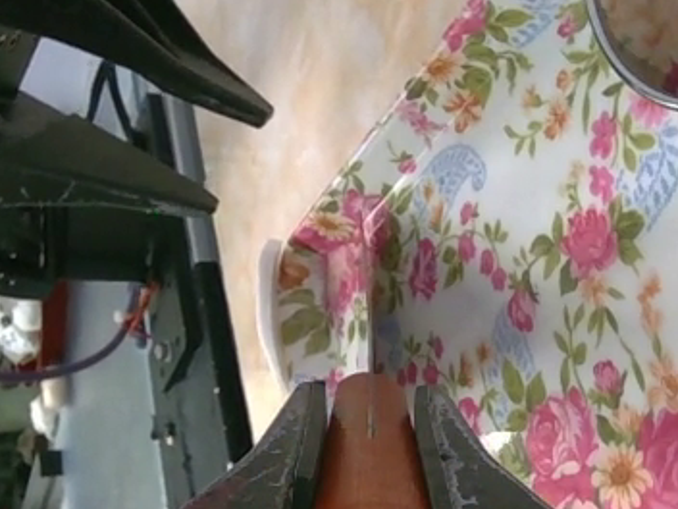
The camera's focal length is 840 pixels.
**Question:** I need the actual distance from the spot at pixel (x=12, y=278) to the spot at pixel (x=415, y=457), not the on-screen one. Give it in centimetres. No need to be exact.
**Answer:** 43 cm

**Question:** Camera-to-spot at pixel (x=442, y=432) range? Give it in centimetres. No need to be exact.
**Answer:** 11 cm

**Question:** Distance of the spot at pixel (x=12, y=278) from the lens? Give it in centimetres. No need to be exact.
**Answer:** 49 cm

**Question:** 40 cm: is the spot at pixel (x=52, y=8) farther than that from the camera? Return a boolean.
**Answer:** false

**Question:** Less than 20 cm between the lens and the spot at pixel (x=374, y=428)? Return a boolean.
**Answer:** true

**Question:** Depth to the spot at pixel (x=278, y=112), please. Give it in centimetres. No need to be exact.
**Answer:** 39 cm

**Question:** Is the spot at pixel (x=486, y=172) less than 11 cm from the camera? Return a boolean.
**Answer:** false

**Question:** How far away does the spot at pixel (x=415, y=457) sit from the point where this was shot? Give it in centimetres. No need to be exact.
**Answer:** 11 cm

